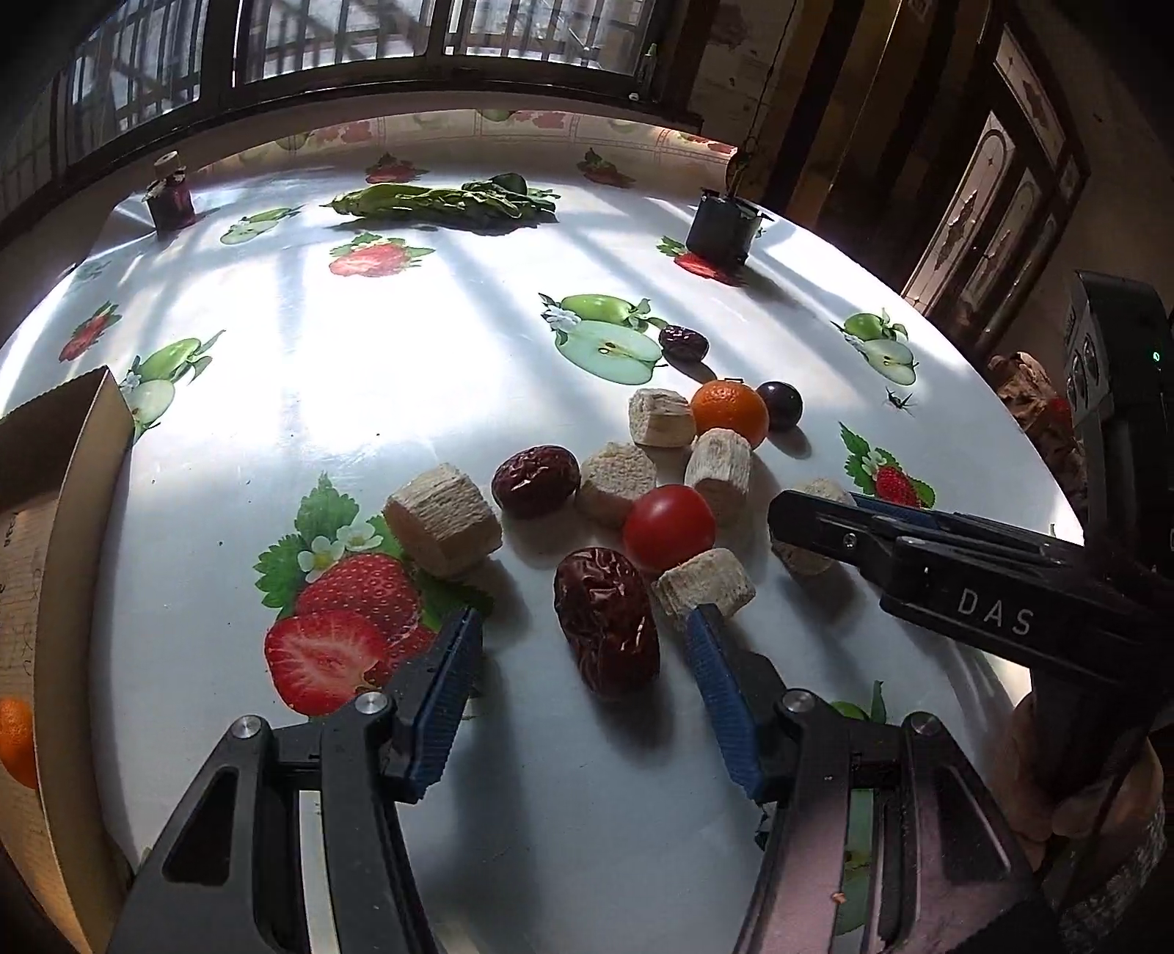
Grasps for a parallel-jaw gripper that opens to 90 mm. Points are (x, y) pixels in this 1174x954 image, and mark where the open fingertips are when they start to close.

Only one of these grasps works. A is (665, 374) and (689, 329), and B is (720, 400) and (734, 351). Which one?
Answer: A

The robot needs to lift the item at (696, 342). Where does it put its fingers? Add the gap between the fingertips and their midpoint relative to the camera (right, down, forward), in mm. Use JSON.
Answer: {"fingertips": [[617, 329], [740, 374]], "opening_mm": 72, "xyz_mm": [52, -78, 233]}

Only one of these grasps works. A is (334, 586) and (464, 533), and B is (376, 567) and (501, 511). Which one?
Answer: B

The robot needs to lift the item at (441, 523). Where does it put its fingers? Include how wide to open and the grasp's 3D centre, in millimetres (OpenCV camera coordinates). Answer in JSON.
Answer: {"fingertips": [[370, 583], [508, 495]], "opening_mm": 54, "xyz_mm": [-45, 13, 136]}

